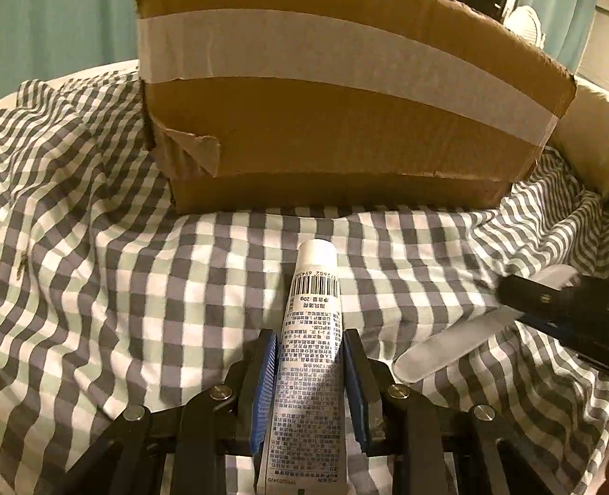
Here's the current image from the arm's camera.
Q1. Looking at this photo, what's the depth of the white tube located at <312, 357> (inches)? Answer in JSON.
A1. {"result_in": 4.1}

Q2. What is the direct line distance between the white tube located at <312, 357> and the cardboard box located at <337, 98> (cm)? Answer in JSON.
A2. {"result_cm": 12.2}

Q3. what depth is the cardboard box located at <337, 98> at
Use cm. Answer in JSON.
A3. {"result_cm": 13.3}

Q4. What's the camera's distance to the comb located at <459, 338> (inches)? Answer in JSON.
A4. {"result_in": 5.2}

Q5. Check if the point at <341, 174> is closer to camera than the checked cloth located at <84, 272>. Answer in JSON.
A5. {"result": false}

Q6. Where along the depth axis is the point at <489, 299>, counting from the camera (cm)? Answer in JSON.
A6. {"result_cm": 14.7}

